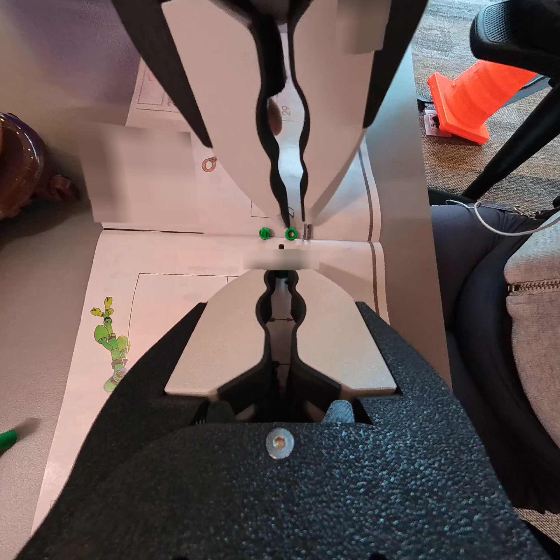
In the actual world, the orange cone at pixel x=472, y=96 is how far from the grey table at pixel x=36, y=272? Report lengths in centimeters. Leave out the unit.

148.1

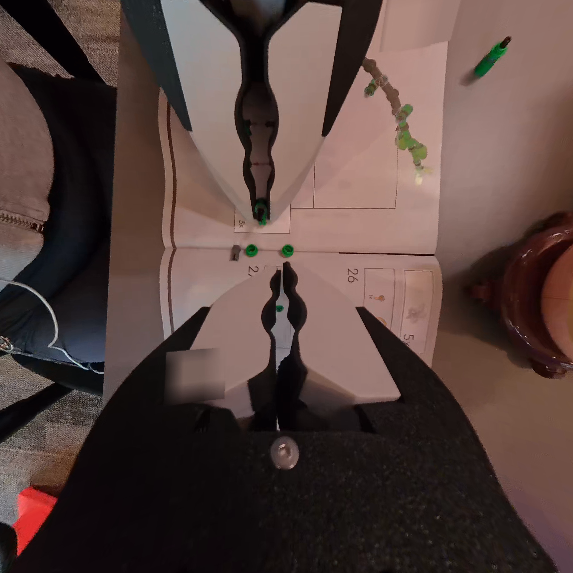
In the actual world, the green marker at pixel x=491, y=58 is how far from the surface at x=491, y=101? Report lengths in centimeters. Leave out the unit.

2.1

